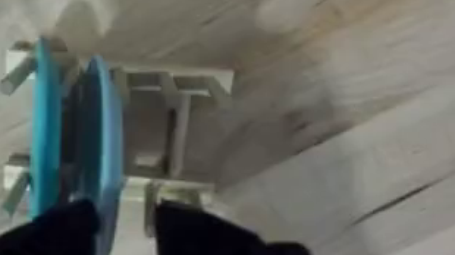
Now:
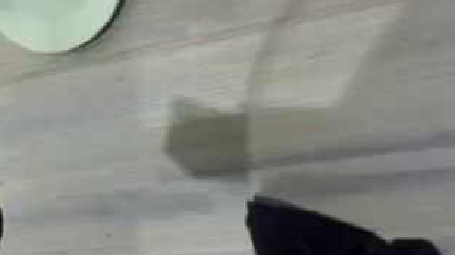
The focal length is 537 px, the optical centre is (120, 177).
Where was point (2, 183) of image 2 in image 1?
out of view
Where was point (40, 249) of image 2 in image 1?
out of view
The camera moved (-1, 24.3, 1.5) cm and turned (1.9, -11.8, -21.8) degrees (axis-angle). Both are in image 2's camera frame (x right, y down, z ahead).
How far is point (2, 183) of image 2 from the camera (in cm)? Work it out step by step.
Same point in image 1: out of view, so can't triangulate
Estimated depth ~ 43.2 cm
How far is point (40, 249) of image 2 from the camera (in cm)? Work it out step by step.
Same point in image 1: out of view, so can't triangulate
Estimated depth ~ 43.5 cm
